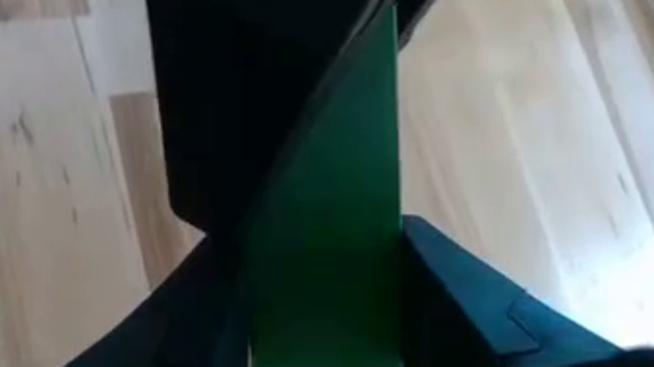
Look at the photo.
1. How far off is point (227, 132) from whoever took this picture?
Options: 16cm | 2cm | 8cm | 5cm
8cm
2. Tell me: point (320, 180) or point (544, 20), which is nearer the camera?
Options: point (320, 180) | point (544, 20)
point (320, 180)
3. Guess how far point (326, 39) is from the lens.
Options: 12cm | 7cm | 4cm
7cm
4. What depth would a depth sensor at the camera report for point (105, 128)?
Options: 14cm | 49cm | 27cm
27cm
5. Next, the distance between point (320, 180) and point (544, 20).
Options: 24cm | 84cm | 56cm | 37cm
37cm
